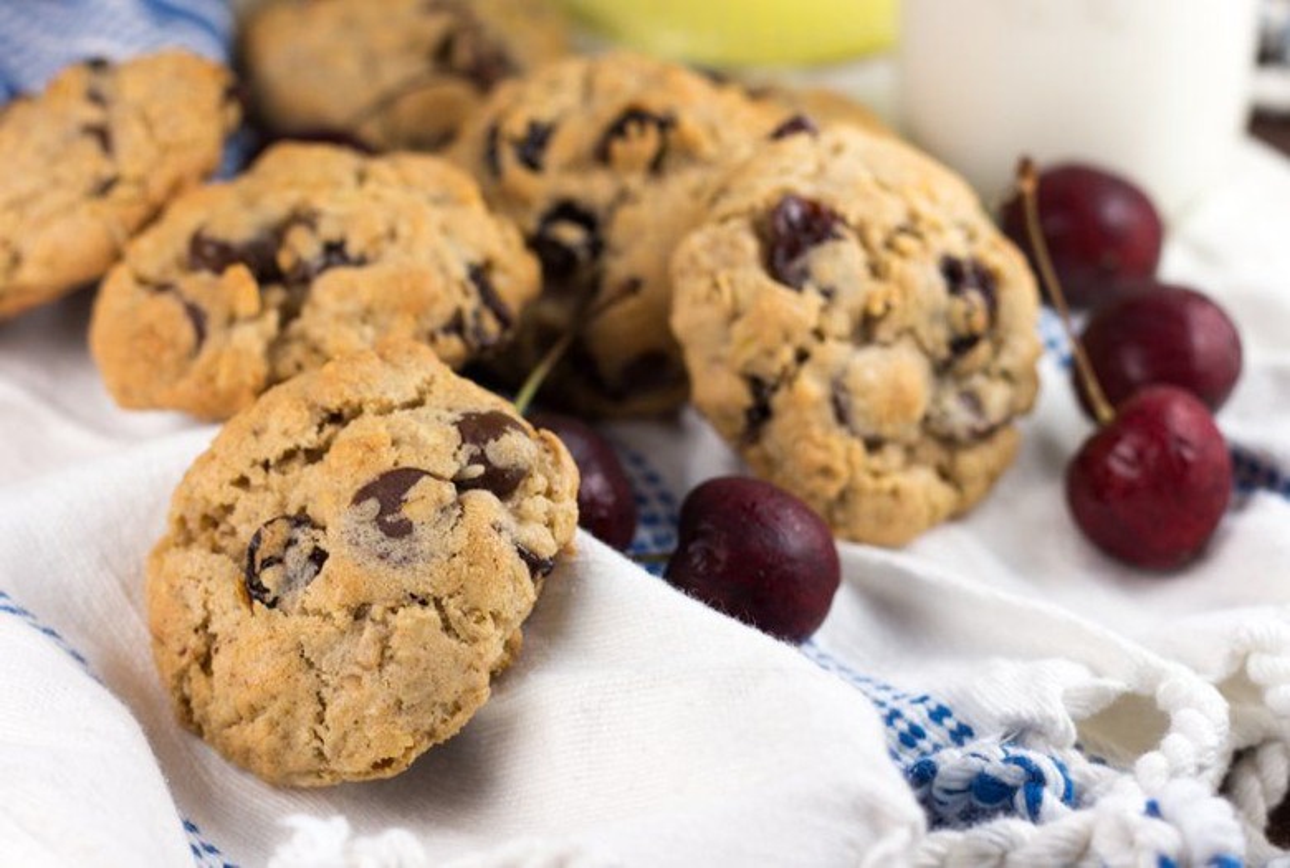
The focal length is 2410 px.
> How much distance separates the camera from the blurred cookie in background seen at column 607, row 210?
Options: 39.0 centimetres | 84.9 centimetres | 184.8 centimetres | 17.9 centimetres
39.0 centimetres
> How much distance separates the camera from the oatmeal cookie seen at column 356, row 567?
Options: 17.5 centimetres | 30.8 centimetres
30.8 centimetres
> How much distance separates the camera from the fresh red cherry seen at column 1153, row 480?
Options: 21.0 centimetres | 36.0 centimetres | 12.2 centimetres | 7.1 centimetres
36.0 centimetres
